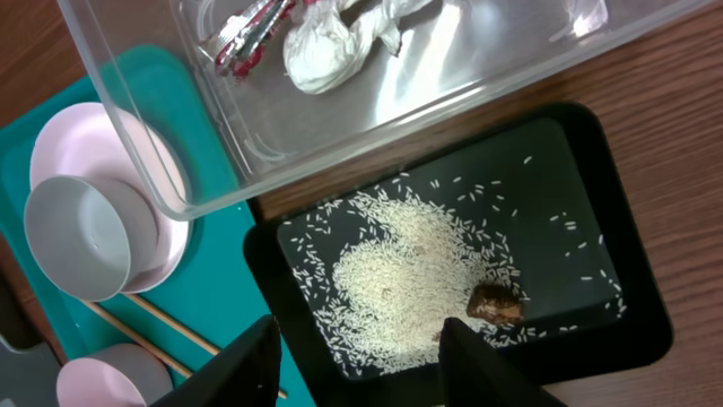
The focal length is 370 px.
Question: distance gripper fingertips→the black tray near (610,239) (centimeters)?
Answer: 24.8 cm.

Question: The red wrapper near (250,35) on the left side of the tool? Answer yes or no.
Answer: Yes.

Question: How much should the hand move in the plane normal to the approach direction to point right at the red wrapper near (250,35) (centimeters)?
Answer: 7.1 cm to the left / 7.1 cm up.

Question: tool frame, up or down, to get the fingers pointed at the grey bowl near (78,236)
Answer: Down.

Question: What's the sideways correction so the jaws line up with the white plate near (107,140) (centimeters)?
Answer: 24.6 cm to the left.

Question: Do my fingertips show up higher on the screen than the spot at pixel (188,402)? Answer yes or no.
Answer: Yes.

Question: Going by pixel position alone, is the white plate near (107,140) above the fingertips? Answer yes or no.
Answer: Yes.

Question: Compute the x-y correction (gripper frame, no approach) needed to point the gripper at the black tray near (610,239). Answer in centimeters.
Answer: 18.1 cm to the right / 6.2 cm down.

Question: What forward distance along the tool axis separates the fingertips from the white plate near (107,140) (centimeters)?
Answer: 27.4 cm.

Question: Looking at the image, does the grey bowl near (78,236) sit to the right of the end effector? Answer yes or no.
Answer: No.

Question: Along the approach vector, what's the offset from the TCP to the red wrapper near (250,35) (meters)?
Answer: 0.187 m.

